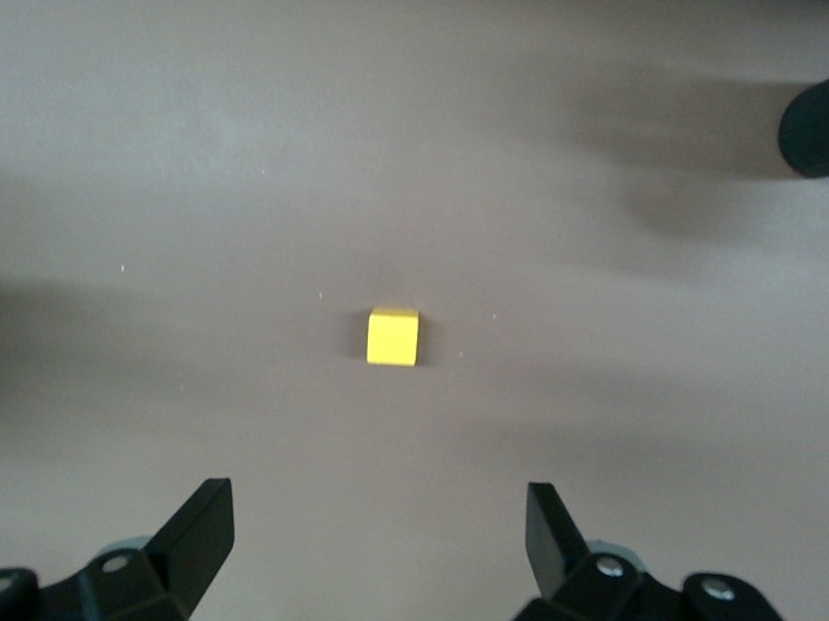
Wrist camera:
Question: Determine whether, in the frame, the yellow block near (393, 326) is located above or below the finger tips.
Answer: above

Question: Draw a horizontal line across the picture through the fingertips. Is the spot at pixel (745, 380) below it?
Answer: no

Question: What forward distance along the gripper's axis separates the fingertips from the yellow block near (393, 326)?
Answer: 34.1 centimetres

